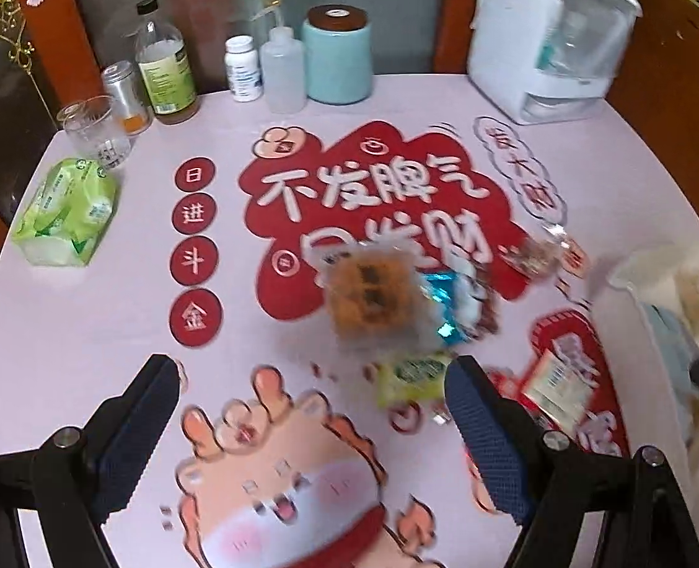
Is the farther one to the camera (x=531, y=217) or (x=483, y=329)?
(x=531, y=217)

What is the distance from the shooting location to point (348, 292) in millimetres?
333

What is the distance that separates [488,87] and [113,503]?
0.677m

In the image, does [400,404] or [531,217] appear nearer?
[400,404]

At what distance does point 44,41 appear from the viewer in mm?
355

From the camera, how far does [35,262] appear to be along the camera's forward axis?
35.6 cm

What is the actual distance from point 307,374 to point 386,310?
90mm

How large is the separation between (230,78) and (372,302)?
0.417m

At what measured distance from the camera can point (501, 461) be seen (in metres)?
0.081

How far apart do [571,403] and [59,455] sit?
1.274 ft

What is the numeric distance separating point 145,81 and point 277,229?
30.7cm

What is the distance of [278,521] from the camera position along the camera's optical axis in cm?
26.8

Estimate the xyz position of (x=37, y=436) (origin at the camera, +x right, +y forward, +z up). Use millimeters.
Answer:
(-309, 268, -165)

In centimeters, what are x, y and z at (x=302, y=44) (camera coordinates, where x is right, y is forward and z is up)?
(-5.8, 45.4, 33.2)

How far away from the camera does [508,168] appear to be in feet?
1.616

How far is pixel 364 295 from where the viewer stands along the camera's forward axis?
13.11 inches

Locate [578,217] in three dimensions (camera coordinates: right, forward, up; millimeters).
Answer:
(322, 458, 85)

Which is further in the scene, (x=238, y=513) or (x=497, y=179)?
(x=497, y=179)

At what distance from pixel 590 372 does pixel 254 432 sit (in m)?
0.347

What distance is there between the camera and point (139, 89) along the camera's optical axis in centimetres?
44.4

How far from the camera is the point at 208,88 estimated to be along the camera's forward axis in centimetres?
56.9
